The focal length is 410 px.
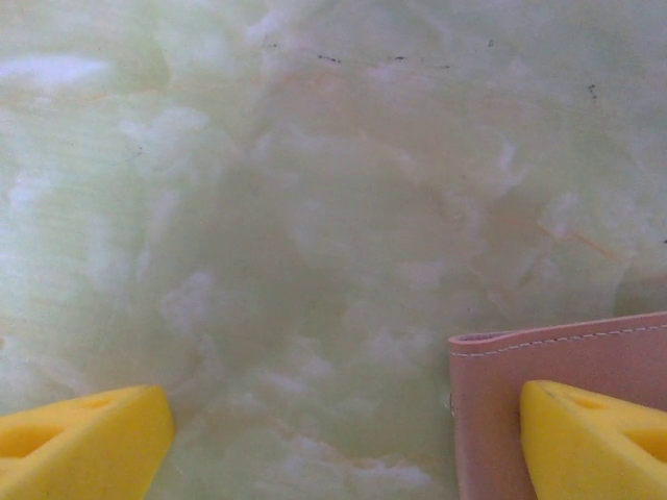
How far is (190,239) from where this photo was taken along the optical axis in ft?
0.31

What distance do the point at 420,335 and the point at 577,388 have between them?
1.46 inches

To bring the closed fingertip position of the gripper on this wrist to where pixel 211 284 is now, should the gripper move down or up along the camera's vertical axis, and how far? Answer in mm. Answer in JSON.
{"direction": "up", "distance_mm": 22}

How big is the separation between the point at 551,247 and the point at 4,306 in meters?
0.13

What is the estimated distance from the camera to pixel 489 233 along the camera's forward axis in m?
0.10

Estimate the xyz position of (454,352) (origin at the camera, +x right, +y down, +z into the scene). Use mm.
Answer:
(27, 23, 92)

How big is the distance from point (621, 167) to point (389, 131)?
61 mm

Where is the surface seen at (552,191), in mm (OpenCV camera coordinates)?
(55, -15, 102)

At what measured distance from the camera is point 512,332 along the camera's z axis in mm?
94

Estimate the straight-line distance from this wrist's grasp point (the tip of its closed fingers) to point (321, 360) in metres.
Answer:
0.005

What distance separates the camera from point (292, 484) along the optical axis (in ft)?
0.31

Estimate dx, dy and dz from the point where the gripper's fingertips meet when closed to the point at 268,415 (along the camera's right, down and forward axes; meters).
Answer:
(-0.016, 0.009, 0.000)

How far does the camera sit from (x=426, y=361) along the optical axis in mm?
99

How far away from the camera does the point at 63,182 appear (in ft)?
0.30

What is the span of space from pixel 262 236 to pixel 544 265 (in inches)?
2.76

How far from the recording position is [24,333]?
91mm

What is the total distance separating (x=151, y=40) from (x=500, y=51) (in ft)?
0.28

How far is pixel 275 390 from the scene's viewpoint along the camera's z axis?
0.314 feet

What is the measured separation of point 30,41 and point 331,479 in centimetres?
12.3

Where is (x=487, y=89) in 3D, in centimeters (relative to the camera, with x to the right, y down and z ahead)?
(3.8, -4.0, 10.1)

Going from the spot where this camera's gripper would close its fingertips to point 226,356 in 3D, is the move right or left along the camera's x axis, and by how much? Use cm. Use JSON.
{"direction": "left", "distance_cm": 2.6}

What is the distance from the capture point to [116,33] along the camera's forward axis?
0.09 metres
